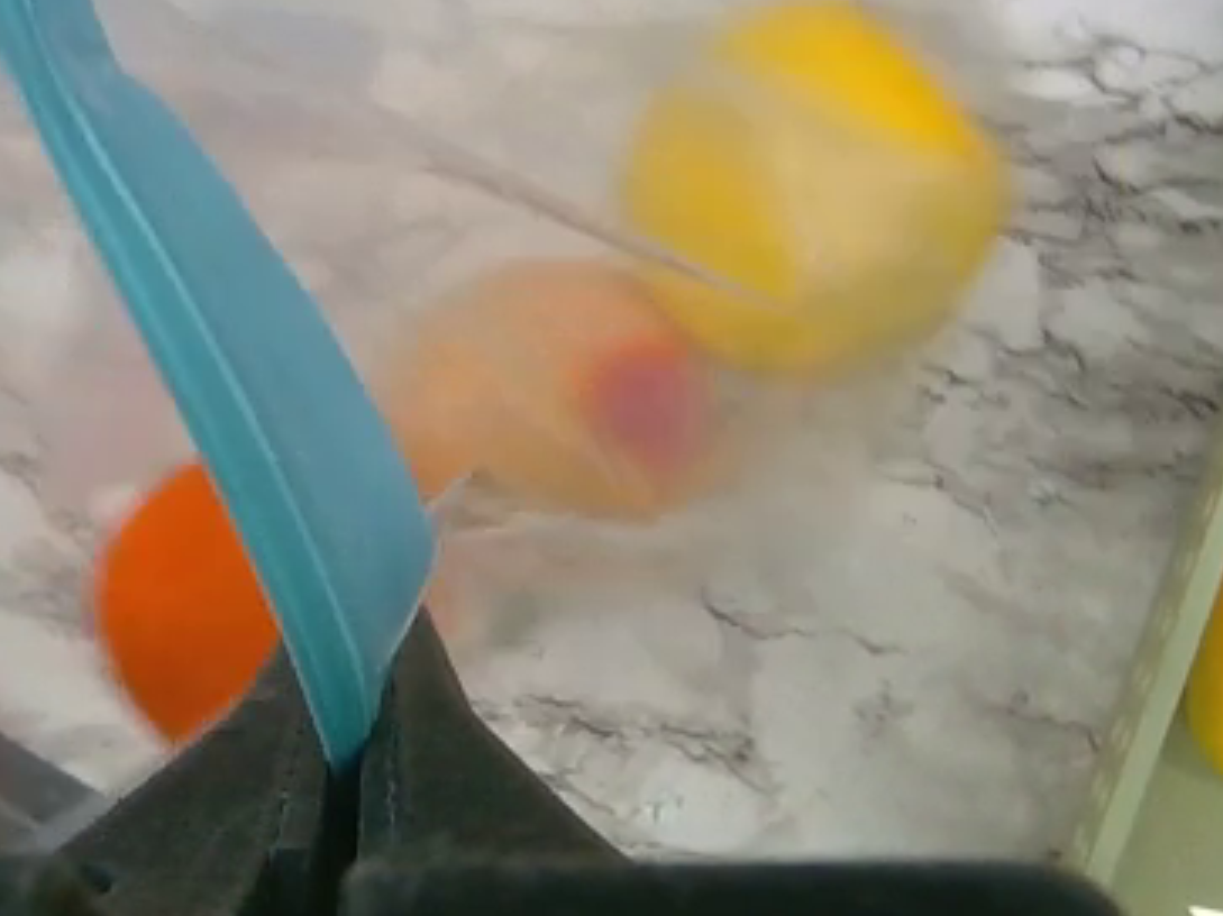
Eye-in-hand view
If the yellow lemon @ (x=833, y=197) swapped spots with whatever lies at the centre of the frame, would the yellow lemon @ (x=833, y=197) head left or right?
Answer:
Left
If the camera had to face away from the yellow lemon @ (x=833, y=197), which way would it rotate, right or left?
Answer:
Left
